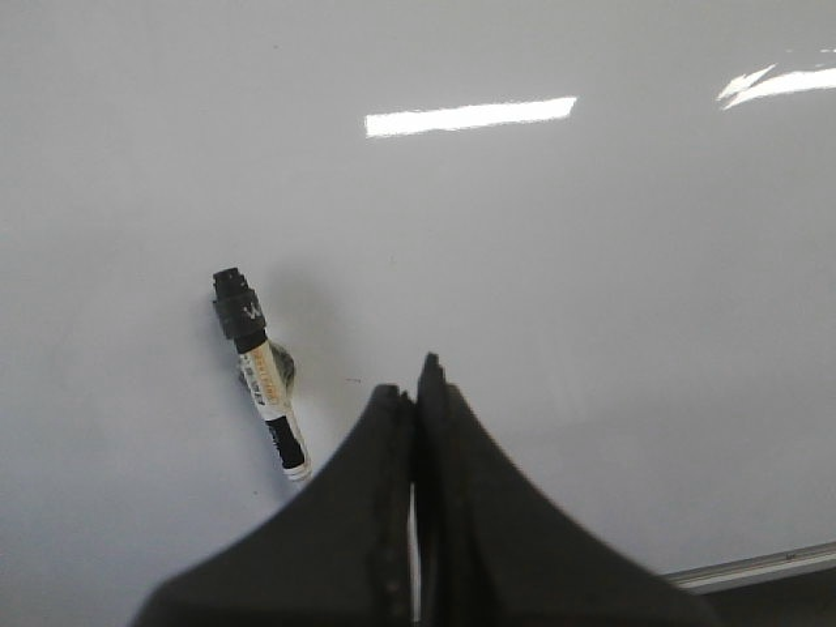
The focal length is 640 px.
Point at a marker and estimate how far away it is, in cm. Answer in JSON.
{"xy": [237, 306], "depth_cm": 32.0}
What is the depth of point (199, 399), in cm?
35.3
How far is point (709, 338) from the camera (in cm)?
38.6
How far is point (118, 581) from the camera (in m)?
0.365
